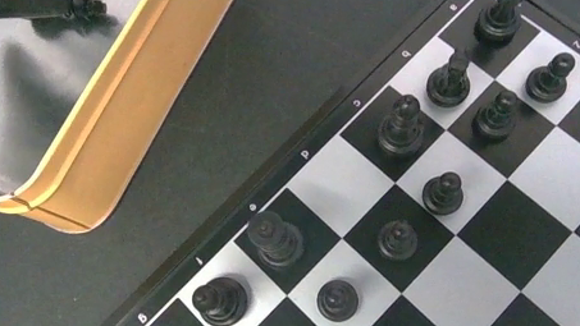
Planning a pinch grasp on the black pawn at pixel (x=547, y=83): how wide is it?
Maybe 1.3 cm.
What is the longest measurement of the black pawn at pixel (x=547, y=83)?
About 2.2 cm, I think.
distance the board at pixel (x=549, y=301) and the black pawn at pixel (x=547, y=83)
About 8.6 cm.
